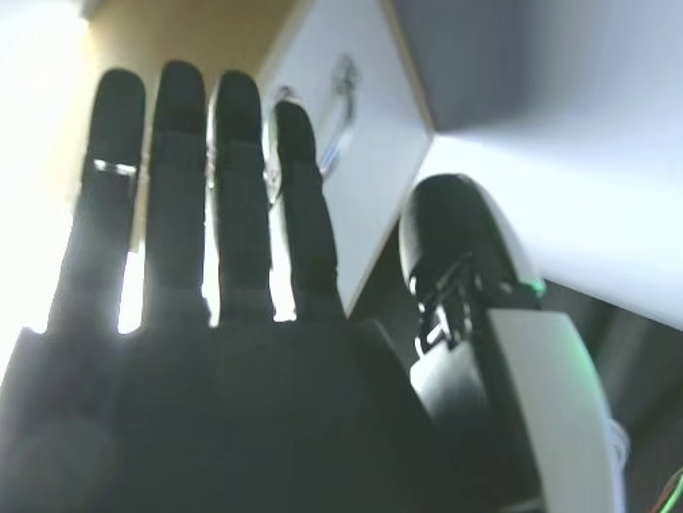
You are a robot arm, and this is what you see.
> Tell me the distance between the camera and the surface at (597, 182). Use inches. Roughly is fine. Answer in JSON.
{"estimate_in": 19}
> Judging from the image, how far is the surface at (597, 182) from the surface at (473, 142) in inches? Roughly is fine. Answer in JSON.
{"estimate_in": 6}
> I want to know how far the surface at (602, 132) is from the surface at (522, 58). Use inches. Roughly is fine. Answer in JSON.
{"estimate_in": 4}
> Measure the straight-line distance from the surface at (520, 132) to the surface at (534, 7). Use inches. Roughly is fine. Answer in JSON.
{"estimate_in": 7}
